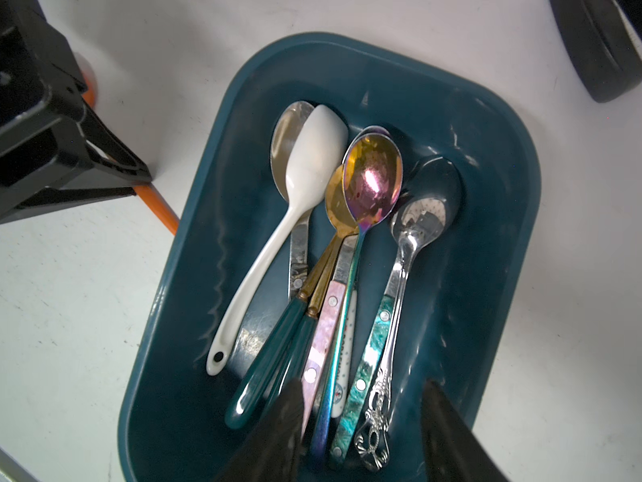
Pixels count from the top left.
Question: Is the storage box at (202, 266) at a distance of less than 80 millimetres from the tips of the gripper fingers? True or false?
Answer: False.

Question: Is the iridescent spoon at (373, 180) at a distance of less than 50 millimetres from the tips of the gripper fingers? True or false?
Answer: False.

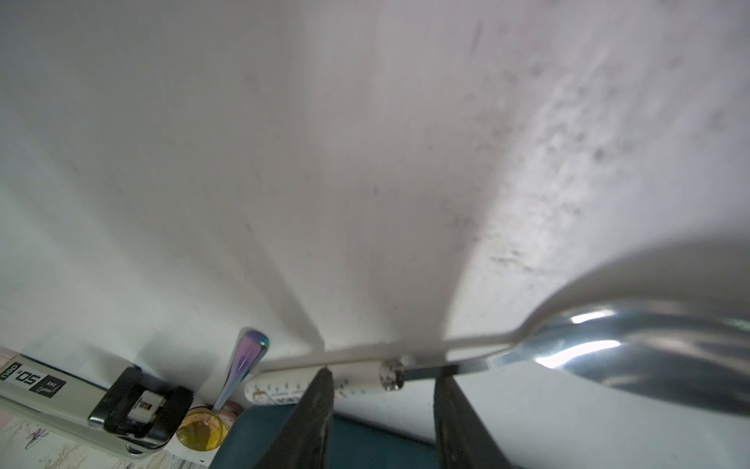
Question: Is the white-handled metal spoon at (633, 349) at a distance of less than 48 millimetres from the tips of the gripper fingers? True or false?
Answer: False.

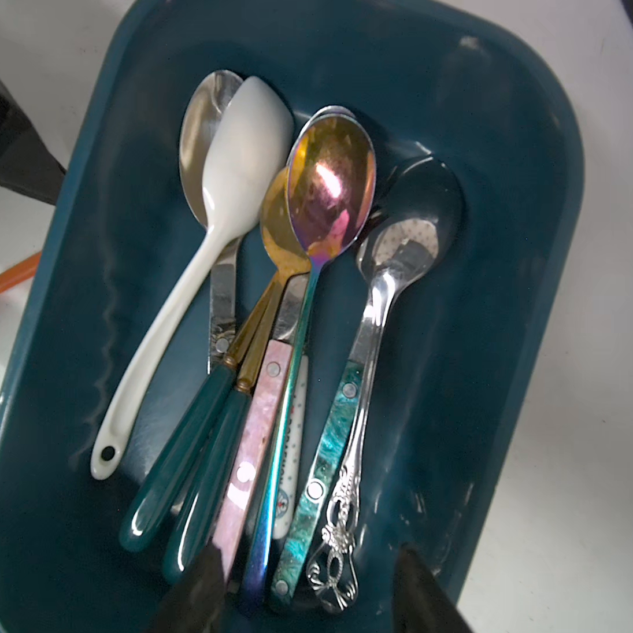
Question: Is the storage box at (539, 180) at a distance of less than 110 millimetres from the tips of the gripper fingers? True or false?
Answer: False.

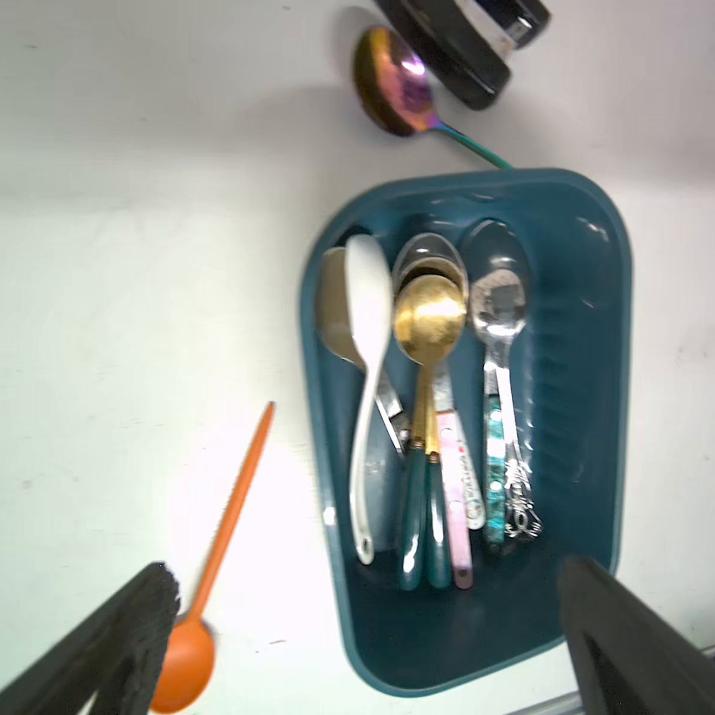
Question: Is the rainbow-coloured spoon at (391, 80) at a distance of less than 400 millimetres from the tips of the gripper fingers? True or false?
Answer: True.

